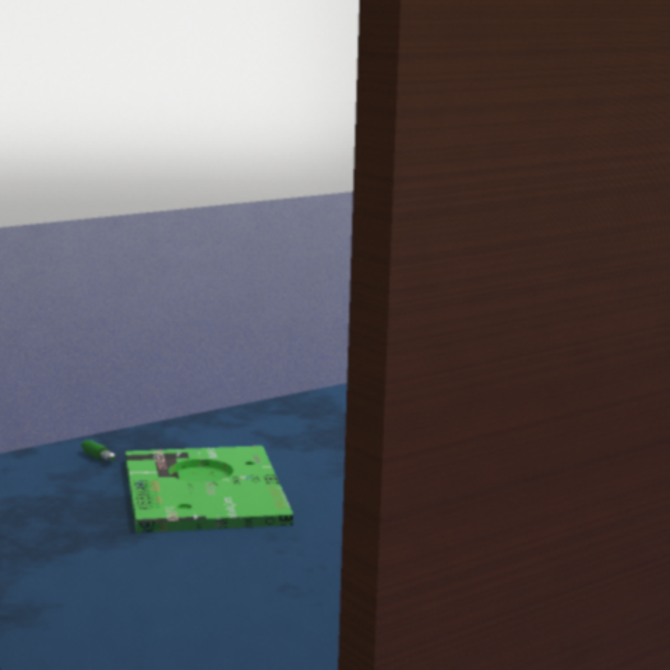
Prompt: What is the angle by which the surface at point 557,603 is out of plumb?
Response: Approx. 0°

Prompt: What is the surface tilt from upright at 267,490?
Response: Approx. 90°

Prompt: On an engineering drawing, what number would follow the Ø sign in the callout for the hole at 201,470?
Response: Approx. 5 centimeters

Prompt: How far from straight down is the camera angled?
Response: Approx. 75°

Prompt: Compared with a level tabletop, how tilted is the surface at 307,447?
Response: Approx. 0°

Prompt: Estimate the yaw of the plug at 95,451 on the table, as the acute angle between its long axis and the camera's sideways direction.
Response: Approx. 47°

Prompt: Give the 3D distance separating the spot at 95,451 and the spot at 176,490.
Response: Approx. 12 centimeters

